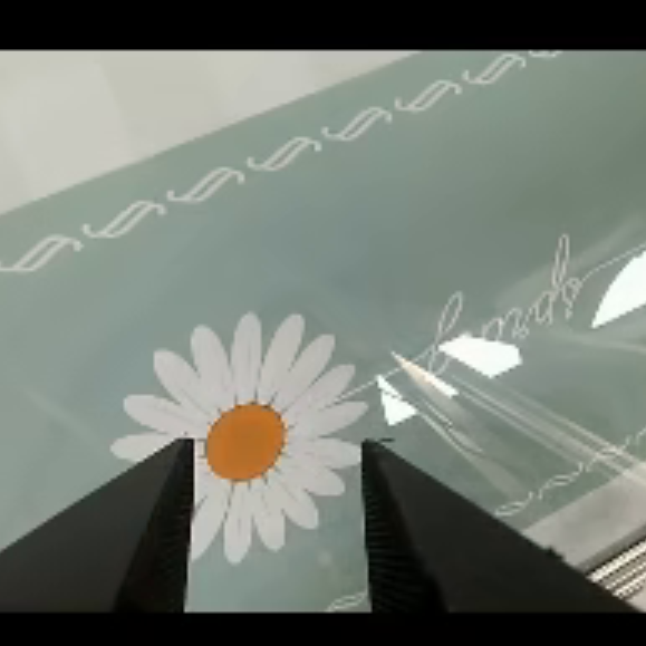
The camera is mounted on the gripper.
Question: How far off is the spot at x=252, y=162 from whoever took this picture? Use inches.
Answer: ~12.4 in

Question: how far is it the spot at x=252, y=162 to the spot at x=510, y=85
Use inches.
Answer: ~4.9 in

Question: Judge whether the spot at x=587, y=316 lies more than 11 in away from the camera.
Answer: Yes

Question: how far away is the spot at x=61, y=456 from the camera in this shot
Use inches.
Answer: ~12.4 in

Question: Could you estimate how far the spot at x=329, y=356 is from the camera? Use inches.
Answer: ~14.0 in

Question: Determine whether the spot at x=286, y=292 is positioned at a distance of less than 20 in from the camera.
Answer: Yes

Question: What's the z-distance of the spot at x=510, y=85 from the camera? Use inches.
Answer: ~14.0 in

